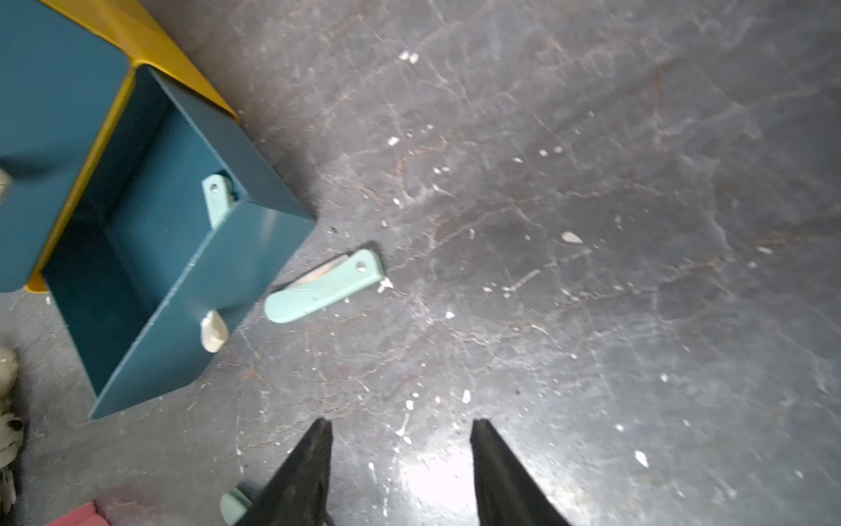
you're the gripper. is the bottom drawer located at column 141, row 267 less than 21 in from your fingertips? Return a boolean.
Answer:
True
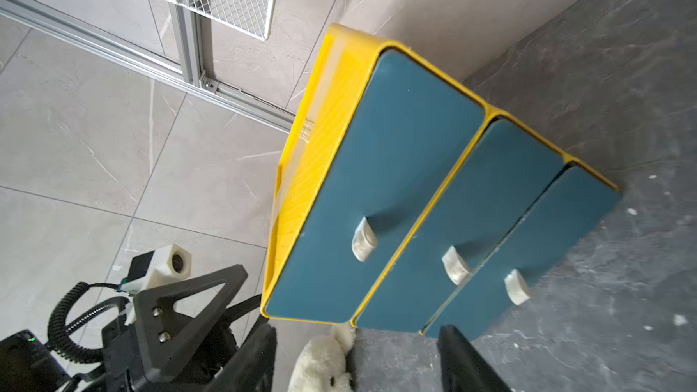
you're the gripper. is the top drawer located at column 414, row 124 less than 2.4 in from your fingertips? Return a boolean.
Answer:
False
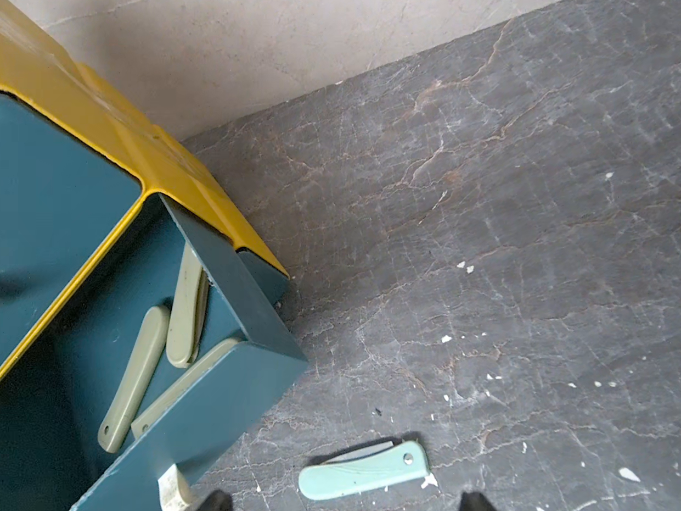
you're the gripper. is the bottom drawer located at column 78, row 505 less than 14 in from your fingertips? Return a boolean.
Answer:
True
